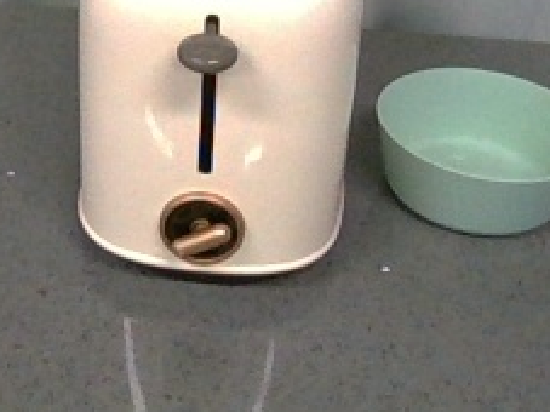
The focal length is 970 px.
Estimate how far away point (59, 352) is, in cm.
43.9
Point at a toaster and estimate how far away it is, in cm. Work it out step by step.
Position in the image: (224, 37)
Opposite edges: (80, 57), (354, 60)
Apparent size = √((354 - 80)² + (60 - 57)²) = 274 px
Real size ≈ 12.0 cm
Distance = focal length · real size / apparent size = 970 · 12.0 / 274 = 42.5 cm
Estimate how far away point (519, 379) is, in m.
0.43
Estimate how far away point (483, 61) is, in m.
0.71
